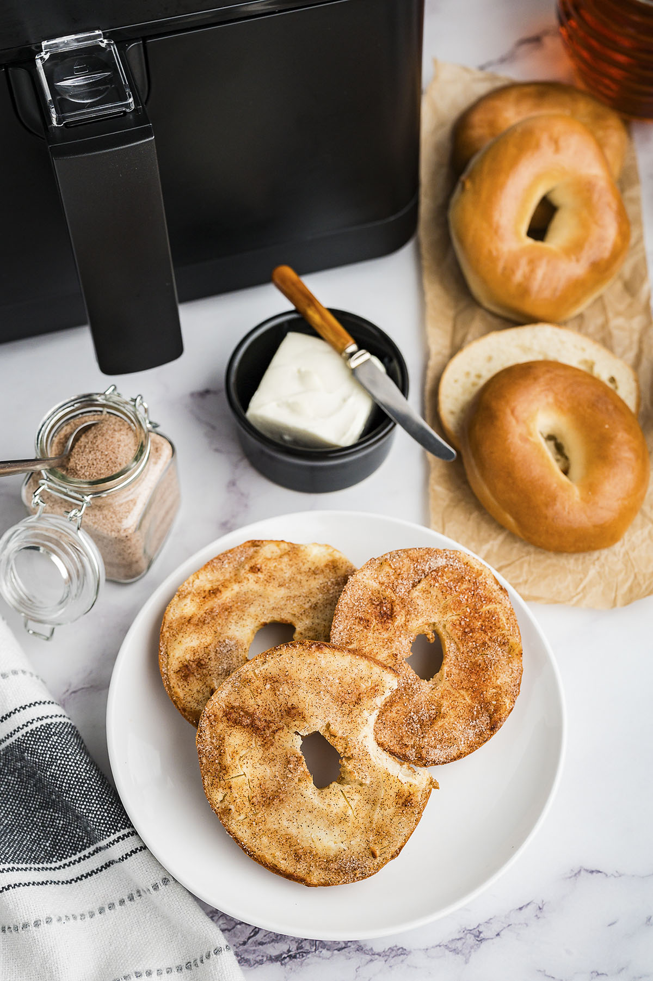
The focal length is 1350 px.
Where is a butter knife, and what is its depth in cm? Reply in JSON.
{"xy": [360, 362], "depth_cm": 73.1}
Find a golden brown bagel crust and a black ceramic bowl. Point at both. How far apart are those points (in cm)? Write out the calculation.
Golden brown bagel crust: at (282, 772), depth ≈ 63.4 cm
Black ceramic bowl: at (298, 457), depth ≈ 71.8 cm
Difference across the image ≈ 15.0 cm
Depth difference = 71.8 − 63.4 = 8.4 cm
Straight-line distance = √(difference across the image² + depth difference²) = √(15.0² + 8.4²) = 17.2 cm
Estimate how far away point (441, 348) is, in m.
0.80
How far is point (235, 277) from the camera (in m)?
0.79
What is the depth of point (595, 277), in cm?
77.4
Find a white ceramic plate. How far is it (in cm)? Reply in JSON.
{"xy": [444, 829], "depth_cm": 66.1}
